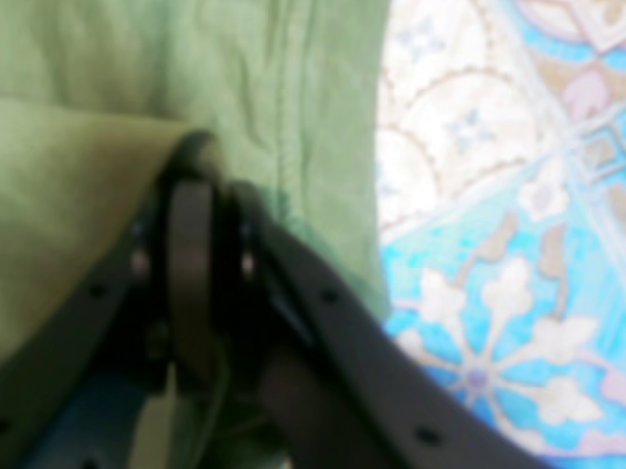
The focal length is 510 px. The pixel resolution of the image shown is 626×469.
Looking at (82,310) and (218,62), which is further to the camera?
(218,62)

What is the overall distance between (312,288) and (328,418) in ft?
0.070

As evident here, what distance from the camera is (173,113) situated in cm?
13.2

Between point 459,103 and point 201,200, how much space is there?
8.5cm

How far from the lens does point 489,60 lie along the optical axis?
148 mm

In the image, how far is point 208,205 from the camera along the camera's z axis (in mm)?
95

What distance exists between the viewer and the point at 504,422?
151mm

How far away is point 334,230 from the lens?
0.453ft

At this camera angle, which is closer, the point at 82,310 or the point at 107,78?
the point at 82,310

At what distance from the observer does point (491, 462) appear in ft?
0.195

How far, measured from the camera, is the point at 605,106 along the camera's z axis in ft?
0.488

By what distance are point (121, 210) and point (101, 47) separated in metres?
0.044

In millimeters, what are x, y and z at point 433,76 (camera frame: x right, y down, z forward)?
(31, -43, 148)

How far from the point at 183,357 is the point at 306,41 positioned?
0.084 m

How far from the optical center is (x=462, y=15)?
0.148 metres

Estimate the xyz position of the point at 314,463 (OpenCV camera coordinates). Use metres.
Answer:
(0.000, 0.036, 0.080)

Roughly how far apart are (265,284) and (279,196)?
0.157 ft

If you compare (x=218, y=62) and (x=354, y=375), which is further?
(x=218, y=62)

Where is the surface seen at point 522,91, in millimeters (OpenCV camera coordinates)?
(53, -37, 148)

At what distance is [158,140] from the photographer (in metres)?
0.128

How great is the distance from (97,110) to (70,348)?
8.9cm
